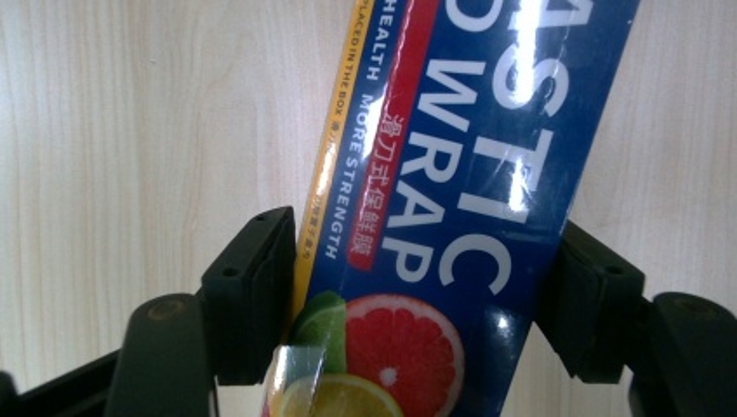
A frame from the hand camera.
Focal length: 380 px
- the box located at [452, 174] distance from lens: 62 millimetres
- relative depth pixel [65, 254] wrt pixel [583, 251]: 117 millimetres
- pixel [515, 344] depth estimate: 69 millimetres
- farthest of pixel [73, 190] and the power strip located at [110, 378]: no power strip in this image
